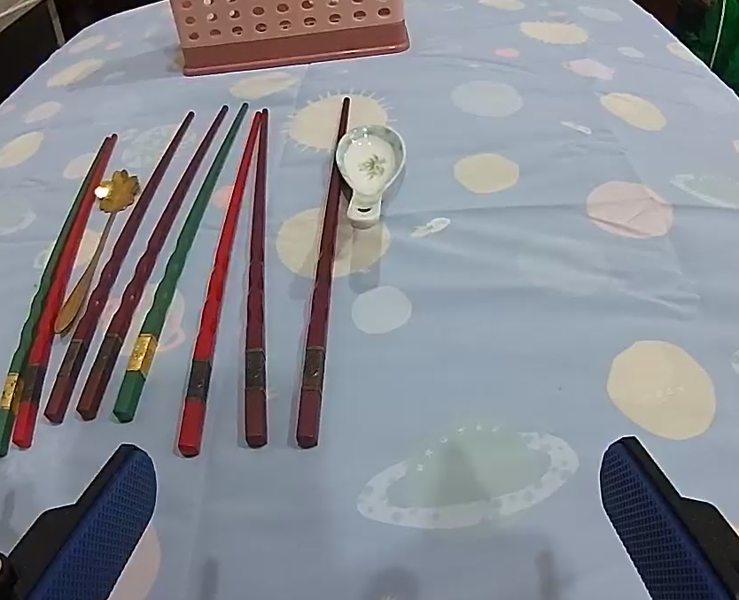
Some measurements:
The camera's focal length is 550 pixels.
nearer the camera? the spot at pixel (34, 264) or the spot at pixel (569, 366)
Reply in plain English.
the spot at pixel (569, 366)

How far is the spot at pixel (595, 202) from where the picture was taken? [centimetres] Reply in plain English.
Maybe 26.3 cm.

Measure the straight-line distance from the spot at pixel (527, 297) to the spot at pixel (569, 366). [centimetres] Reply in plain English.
Just about 3.8 cm.

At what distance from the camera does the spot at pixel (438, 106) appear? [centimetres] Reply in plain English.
Estimated at 33.2 cm.

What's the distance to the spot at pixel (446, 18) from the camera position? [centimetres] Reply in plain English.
About 44.8 cm.

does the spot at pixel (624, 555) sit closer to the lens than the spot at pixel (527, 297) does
yep

